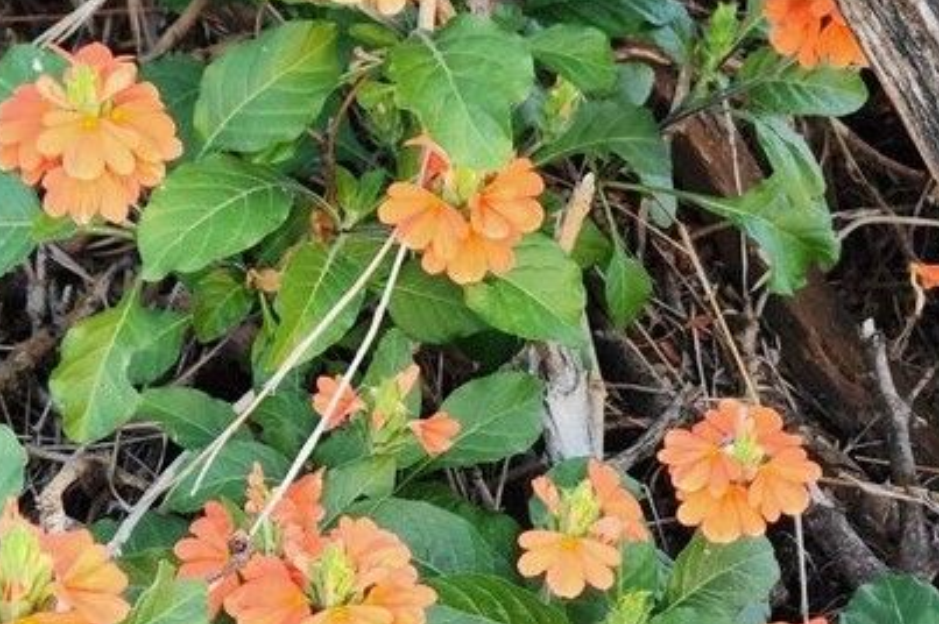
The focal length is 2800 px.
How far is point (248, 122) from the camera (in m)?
0.852
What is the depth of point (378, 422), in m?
0.862
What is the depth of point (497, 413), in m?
0.901
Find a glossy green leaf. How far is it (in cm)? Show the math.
Pixel: (464, 87)
Endpoints: (439, 31), (499, 166)
Span in pixels = sqrt((499 - 439)^2 + (166 - 31)^2) = 148 px
Physical span: about 4.3 cm
Distance from the camera = focal length * physical span / span in pixels = 2800 * 4.3 / 148 = 81.4 cm
